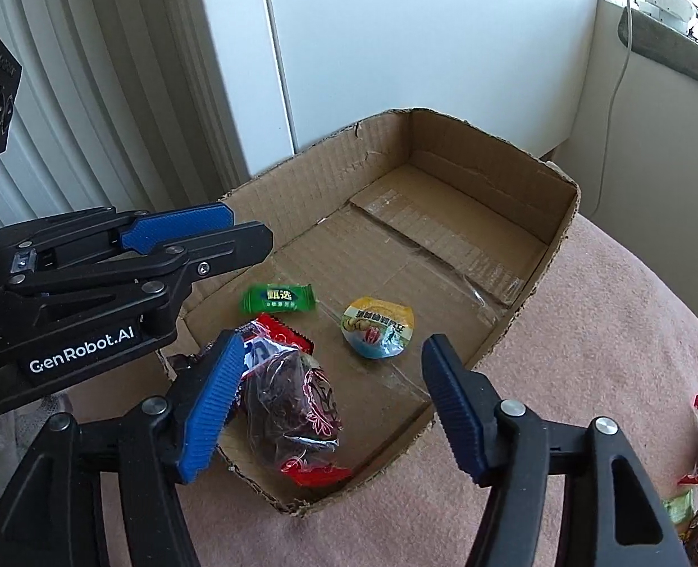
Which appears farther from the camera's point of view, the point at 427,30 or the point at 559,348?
the point at 427,30

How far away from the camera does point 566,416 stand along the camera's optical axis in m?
0.169

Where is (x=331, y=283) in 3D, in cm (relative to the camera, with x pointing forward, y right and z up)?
(23.3, -1.2, 0.0)

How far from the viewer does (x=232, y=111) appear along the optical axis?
0.178 metres

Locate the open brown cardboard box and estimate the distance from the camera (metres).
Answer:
(446, 210), 0.267 metres

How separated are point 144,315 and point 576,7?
0.629m

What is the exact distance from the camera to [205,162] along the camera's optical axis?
324 millimetres

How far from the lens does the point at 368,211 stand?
266 mm

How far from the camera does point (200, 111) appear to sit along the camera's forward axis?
0.266 meters

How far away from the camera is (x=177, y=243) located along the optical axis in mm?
119

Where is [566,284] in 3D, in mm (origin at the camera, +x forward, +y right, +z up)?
(223, 163, -4)

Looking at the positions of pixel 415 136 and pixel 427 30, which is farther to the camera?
pixel 415 136

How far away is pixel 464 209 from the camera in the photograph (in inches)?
10.52

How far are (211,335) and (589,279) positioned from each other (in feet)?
0.916

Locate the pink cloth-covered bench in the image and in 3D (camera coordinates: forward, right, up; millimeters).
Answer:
(581, 345), at (194, 158, -46)

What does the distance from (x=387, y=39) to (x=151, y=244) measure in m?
0.218

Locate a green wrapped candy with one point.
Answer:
(276, 298)

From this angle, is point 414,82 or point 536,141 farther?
point 536,141

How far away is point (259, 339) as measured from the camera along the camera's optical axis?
0.169 meters

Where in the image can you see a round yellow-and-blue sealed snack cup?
(379,327)

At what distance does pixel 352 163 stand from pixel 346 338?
14.4 cm
